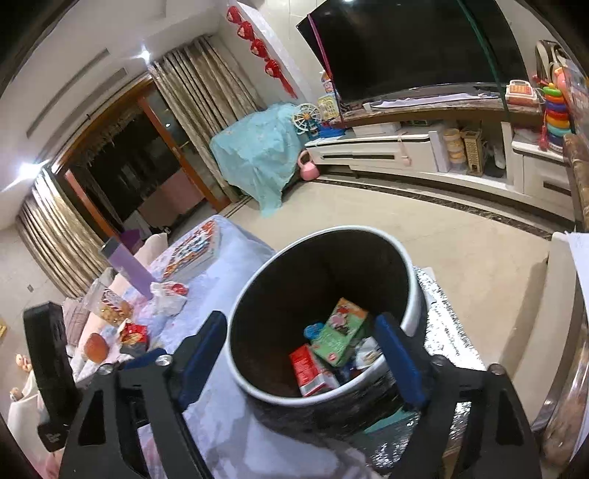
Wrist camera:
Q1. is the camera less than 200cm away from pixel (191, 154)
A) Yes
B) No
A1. B

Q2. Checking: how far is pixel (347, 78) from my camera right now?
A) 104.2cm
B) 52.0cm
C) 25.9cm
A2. A

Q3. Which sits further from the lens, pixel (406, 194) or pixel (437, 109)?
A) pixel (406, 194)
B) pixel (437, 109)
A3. A

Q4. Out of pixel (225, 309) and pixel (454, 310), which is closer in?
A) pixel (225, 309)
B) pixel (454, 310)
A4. A

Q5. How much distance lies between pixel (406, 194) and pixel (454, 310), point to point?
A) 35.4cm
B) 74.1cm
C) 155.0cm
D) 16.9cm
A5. B

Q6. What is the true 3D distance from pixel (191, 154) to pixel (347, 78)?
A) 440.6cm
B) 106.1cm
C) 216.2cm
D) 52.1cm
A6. C

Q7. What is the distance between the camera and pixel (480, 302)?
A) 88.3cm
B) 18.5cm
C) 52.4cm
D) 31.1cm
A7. C

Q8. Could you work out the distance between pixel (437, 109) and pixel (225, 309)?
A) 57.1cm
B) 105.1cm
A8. B

